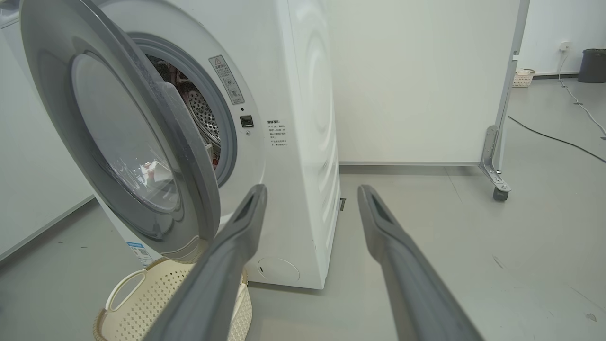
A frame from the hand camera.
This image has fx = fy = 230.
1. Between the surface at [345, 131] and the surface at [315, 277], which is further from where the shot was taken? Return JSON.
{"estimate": "surface at [345, 131]"}
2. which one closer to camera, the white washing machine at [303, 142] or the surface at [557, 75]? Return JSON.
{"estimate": "white washing machine at [303, 142]"}
